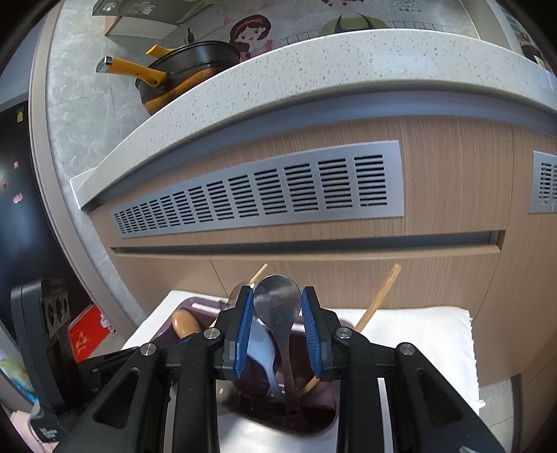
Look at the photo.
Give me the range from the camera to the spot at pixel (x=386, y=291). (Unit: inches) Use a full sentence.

The camera sees the spot at pixel (x=386, y=291) at a depth of 5.0 in.

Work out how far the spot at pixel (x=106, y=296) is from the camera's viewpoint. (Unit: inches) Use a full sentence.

Seen from the camera, the spot at pixel (x=106, y=296) lies at a depth of 20.8 in.

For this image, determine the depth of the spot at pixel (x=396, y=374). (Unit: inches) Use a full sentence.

The estimated depth of the spot at pixel (x=396, y=374) from the camera is 2.4 in.

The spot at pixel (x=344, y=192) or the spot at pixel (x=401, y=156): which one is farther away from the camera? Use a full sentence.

Of the spot at pixel (x=344, y=192) and the spot at pixel (x=401, y=156), the camera is farther from the spot at pixel (x=344, y=192).

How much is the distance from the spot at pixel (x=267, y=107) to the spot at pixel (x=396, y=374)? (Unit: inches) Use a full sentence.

The estimated distance from the spot at pixel (x=396, y=374) to the spot at pixel (x=267, y=107) is 8.7 in.

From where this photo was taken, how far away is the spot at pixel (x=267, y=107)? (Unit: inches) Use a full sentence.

The camera is separated from the spot at pixel (x=267, y=107) by 7.1 in.

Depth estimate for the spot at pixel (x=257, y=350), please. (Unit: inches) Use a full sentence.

The range from the camera to the spot at pixel (x=257, y=350) is 6.4 in.

